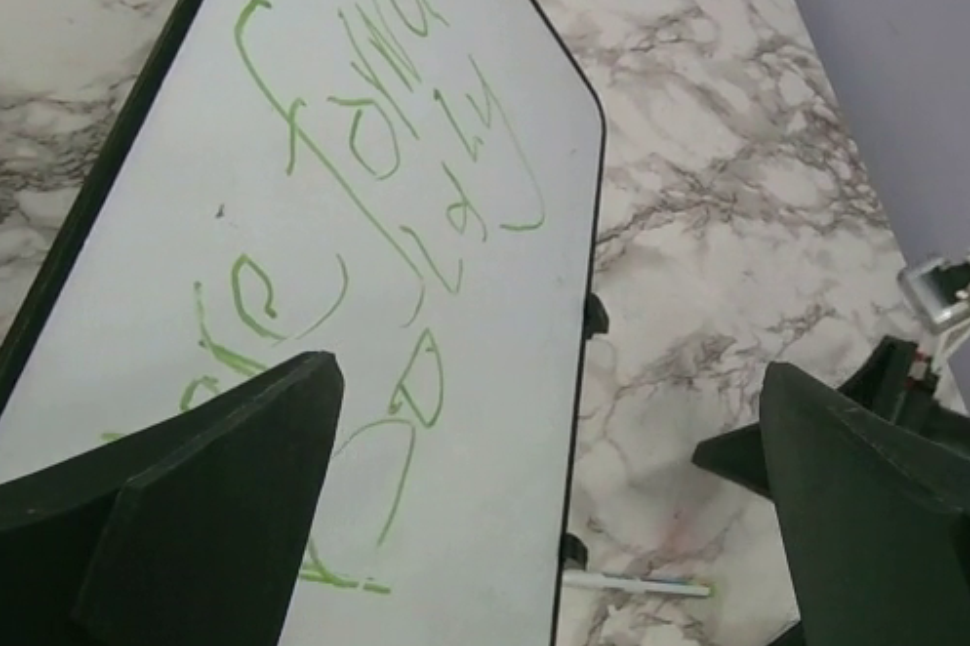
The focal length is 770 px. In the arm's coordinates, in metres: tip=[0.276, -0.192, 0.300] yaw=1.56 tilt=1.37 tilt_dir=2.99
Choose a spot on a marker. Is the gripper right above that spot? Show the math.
Marker: at (582, 584)
Going straight down, the gripper lands at: (231, 542)
Gap right in the image ≈ 0.204 m
Gap up in the image ≈ -0.010 m
Image right, in the arm's axes = (cos(yaw), sin(yaw)) = (cos(1.56), sin(1.56)) = (0.011, 1.000)
Image up, in the arm's axes = (-sin(yaw), cos(yaw)) = (-1.000, 0.011)
Move = gap right * image right + gap up * image up = 0.204 * (0.011, 1.000) + (-0.010) * (-1.000, 0.011) = (0.012, 0.204) m
Target = tip + move = (0.276, -0.192) + (0.012, 0.204) = (0.288, 0.012) m
Length of the move = sqrt(0.012^2 + 0.204^2) = 0.204 m
Lined up (within 0.02 m)? 0.204 >= 0.02, so no
